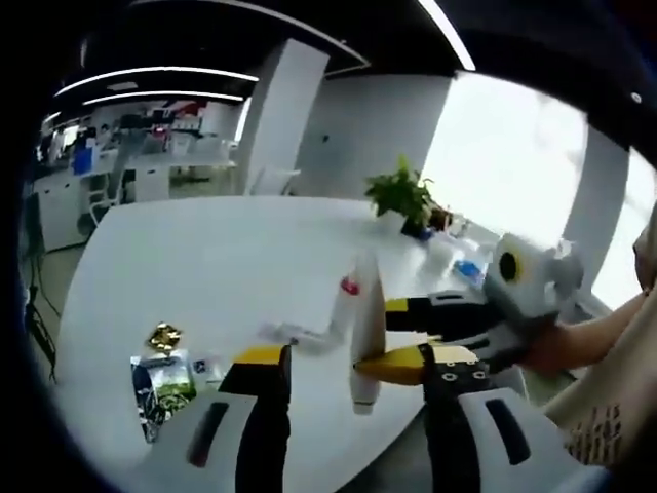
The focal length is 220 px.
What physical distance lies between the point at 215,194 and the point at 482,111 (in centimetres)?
395.9

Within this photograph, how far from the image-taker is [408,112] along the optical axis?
7.454 ft

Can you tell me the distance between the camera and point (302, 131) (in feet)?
8.594

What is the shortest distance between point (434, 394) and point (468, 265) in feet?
3.008

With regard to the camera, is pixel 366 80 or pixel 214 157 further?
pixel 366 80

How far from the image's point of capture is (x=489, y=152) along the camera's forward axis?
70.00 inches

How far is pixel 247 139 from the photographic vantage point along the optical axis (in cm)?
230.2

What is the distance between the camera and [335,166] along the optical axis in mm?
3066

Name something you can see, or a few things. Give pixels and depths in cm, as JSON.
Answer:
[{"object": "white counter", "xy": [205, 267], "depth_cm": 46.7}]

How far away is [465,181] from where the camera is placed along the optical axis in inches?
79.45

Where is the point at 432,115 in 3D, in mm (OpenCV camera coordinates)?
(1001, -1645, 2100)

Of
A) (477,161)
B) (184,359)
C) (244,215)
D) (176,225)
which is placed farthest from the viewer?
(477,161)

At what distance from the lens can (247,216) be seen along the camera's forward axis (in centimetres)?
83.2

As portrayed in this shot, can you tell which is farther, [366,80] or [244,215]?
[366,80]

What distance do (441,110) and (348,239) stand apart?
7.428 feet

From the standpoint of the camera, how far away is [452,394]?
0.204 ft

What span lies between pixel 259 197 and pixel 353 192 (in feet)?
6.677

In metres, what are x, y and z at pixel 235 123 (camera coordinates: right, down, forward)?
(-3.021, -3.414, 4.446)
